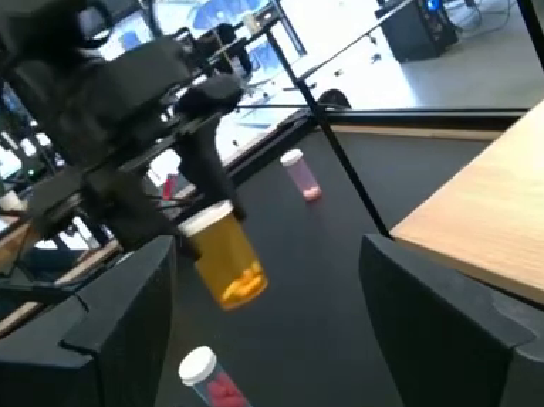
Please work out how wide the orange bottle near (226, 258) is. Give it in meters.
0.039 meters
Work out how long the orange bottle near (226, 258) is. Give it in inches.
2.7 inches
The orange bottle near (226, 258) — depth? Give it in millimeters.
310 millimeters
